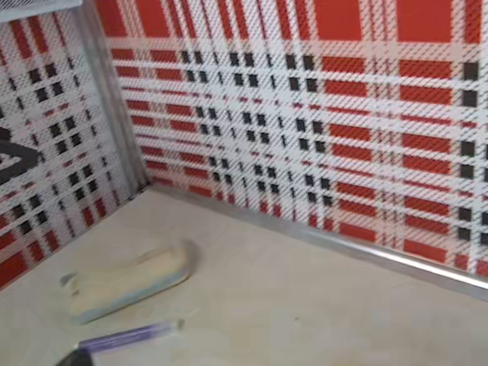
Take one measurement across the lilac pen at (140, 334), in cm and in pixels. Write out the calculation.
Real span ≈ 13.7 cm
Edges: (79, 349), (182, 325)
Apparent span = √((182 - 79)² + (349 - 325)²) = 106 px
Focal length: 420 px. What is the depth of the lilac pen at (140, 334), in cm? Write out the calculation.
Depth = focal length · real span / apparent span = 420 · 13.7 / 106 = 54.3 cm
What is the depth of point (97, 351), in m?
0.555
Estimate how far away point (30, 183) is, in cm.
77.9
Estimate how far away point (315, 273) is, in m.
0.626
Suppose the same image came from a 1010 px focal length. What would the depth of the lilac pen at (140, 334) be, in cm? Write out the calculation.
Depth = focal length · real span / apparent span = 1010 · 13.7 / 106 = 130.5 cm
